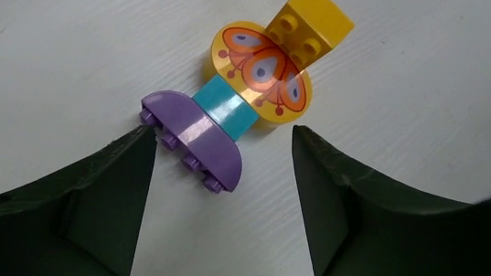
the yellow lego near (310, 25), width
Around 3.3 cm.
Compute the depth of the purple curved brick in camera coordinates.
Around 17.3 cm.
